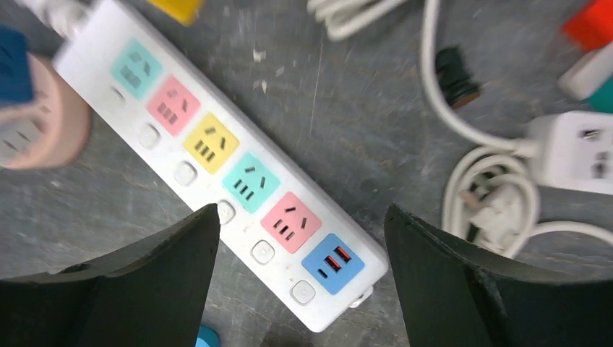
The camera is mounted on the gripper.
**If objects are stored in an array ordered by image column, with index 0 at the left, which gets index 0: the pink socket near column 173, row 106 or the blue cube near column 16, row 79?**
The blue cube.

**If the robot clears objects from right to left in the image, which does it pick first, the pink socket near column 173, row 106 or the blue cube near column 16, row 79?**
The pink socket.

